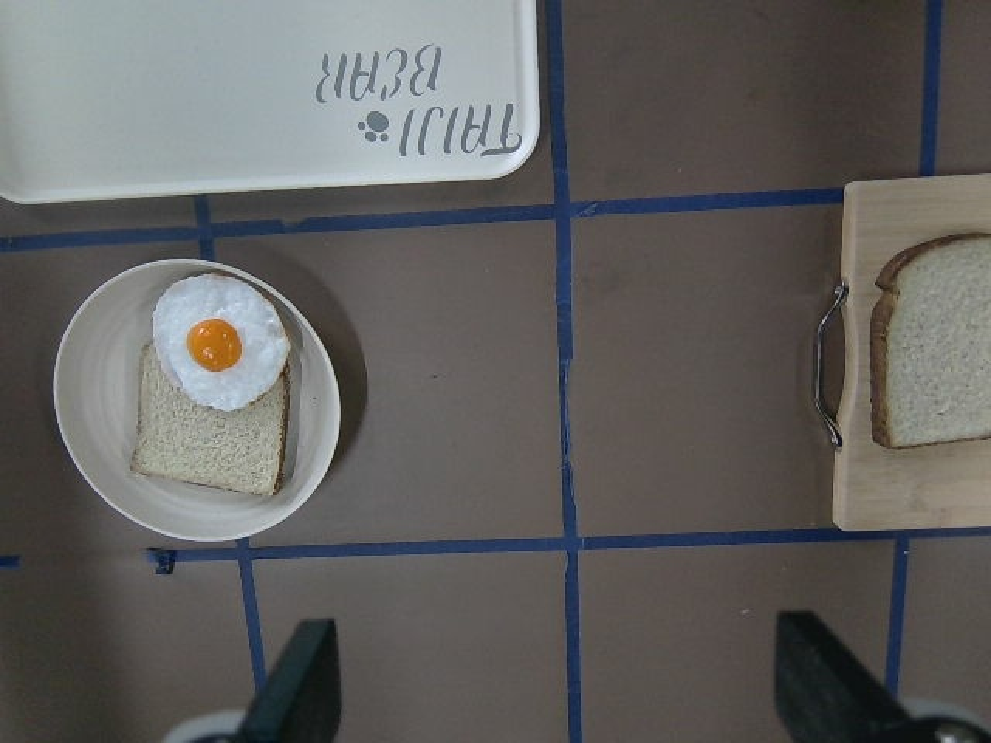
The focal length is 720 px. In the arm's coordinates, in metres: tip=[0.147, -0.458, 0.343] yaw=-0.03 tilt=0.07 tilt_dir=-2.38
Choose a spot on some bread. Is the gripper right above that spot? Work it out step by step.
Bread: at (191, 441)
Where the gripper would land: (542, 382)
Gap right in the image ≈ -0.249 m
Gap up in the image ≈ -0.037 m
Image right, in the arm's axes = (cos(yaw), sin(yaw)) = (cos(-0.03), sin(-0.03)) = (1.000, -0.030)
Image up, in the arm's axes = (-sin(yaw), cos(yaw)) = (0.030, 1.000)
Move = gap right × image right + gap up × image up = -0.249 × (1.000, -0.030) + (-0.037) × (0.030, 1.000) = (-0.250, -0.030) m
New position = tip + move = (0.147, -0.458) + (-0.250, -0.030) = (-0.103, -0.488) m
Distance to move = √((-0.250)² + (-0.030)²) = 0.252 m
Lined up (within 0.02 m)? 0.252 ≥ 0.02, so no
